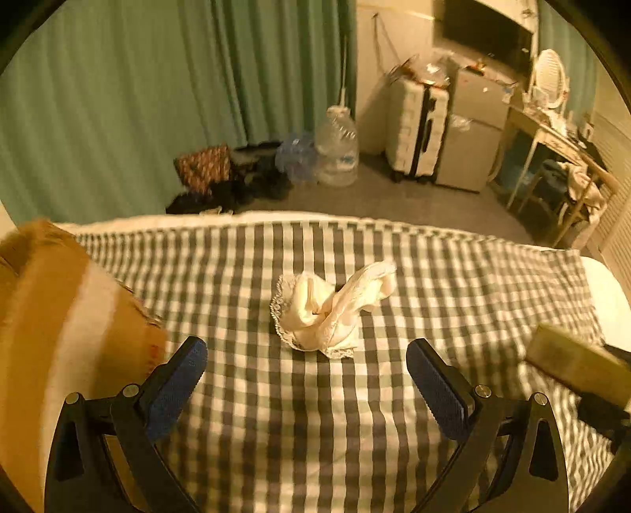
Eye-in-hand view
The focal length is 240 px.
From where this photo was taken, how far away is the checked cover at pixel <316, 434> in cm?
~15.1 centimetres.
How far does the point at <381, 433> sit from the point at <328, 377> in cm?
~6.3 centimetres.
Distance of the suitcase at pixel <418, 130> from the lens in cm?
~106.3 centimetres.
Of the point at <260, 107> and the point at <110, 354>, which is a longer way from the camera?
The point at <260, 107>.
